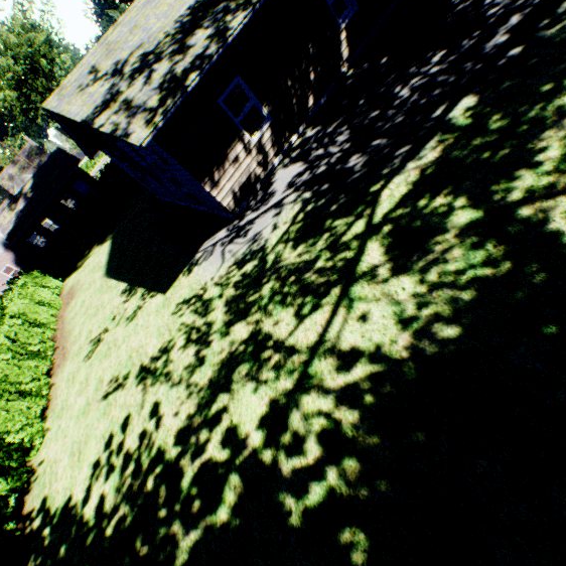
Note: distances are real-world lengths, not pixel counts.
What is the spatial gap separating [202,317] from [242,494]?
4479 mm

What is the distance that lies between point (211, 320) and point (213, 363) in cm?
128

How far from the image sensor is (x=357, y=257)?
6.24 meters

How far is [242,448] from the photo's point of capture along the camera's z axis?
554cm

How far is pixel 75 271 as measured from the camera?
2219 cm

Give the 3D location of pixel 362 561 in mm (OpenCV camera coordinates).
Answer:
(894, 3145, 3708)

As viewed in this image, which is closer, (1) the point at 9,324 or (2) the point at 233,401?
(2) the point at 233,401

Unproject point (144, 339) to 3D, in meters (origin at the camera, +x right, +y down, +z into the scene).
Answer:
(-4.31, 1.77, 10.00)

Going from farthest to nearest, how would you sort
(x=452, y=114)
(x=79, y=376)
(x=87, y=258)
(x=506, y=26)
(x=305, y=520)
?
1. (x=87, y=258)
2. (x=79, y=376)
3. (x=506, y=26)
4. (x=452, y=114)
5. (x=305, y=520)

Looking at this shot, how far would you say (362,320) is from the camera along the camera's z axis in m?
5.40

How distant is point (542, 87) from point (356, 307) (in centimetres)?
504

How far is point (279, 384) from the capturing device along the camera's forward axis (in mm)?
5779

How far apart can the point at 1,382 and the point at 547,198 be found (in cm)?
1590

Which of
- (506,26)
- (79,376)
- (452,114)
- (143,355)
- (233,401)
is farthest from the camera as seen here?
(79,376)

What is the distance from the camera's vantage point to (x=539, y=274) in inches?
162

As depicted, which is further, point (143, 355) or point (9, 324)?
point (9, 324)

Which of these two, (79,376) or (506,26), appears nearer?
(506,26)

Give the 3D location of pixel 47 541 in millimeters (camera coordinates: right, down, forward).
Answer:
(-5524, 6068, 7589)

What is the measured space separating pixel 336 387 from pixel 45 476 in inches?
379

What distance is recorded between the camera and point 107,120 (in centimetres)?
829

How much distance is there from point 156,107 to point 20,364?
37.6 ft

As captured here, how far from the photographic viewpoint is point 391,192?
660 cm

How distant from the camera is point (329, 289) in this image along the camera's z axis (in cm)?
624
